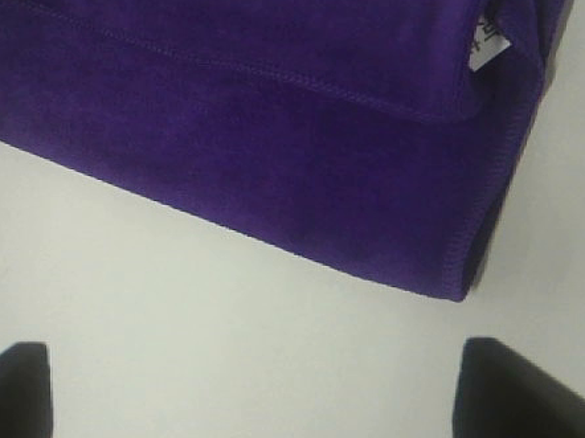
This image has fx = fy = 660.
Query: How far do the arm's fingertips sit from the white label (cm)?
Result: about 17.3 centimeters
